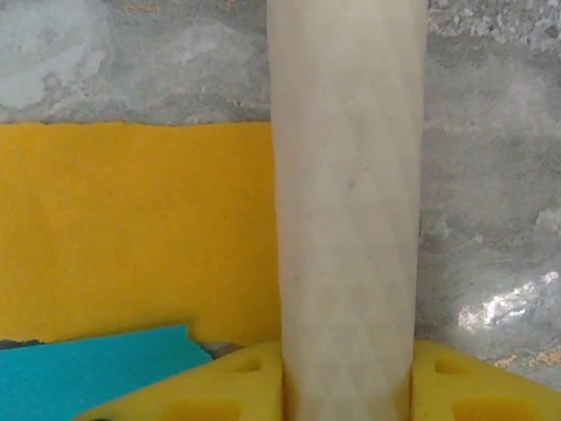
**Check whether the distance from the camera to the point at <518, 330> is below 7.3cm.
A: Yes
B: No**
B

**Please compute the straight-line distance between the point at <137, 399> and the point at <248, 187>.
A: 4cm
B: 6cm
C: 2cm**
A

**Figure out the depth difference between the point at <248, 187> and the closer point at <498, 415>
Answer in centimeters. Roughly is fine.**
2cm

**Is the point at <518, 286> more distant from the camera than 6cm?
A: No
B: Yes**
B

